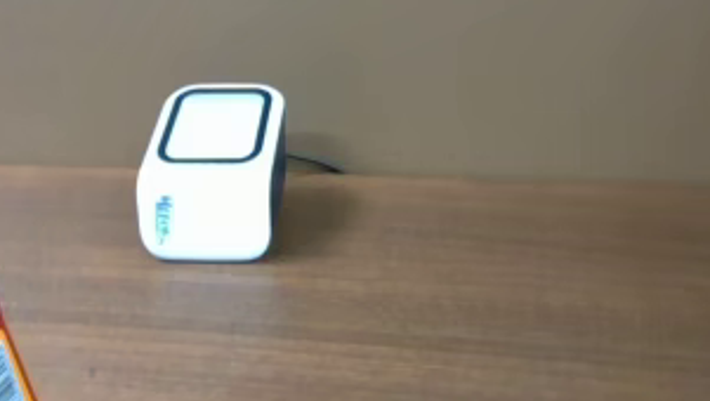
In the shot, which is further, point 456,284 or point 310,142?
point 310,142

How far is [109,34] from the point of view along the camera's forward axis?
624 millimetres

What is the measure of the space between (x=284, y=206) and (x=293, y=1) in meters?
0.159

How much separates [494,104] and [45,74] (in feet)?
1.225

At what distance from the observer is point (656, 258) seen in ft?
1.666

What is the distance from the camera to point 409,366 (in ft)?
1.353

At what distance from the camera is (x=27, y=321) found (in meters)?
0.463

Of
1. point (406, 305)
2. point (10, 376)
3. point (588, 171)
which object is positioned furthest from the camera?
point (588, 171)

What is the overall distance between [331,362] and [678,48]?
356mm

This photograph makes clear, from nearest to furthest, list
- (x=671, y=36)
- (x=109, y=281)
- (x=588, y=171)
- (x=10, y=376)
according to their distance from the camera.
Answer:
(x=10, y=376)
(x=109, y=281)
(x=671, y=36)
(x=588, y=171)

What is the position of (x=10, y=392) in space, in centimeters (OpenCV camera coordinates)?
(-11.1, 6.2, 25.0)

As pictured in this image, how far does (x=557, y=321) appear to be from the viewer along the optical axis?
0.444 metres

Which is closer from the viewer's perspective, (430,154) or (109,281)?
(109,281)

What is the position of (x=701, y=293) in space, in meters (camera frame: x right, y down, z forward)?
(0.215, 0.058, 0.467)

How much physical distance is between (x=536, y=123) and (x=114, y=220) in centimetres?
33.5

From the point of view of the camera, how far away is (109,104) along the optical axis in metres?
0.651

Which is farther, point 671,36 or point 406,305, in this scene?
point 671,36

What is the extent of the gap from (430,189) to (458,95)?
0.257 ft

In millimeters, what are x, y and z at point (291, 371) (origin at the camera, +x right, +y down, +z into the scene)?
(-34, 92, 412)

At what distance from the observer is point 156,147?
1.740 feet

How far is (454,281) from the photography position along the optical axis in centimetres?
48.8

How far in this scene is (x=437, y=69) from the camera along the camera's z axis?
1.963 feet
